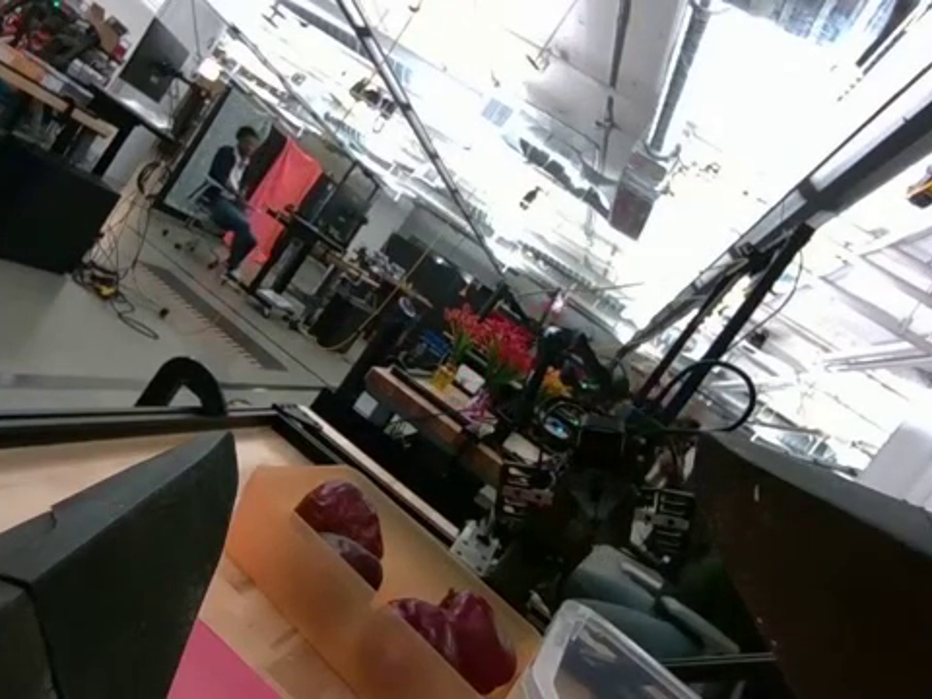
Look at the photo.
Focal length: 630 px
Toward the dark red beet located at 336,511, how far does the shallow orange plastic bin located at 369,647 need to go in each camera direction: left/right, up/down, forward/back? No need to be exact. Left by 1 inch / up by 3 inches / forward by 3 inches
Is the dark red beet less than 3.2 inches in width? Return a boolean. True
